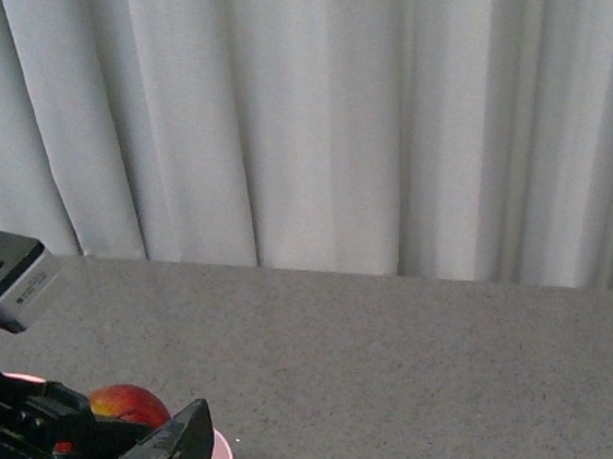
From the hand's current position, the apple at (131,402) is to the left.
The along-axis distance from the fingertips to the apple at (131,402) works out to 22 cm.
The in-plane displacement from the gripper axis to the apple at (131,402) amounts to 18 cm left and 19 cm down.
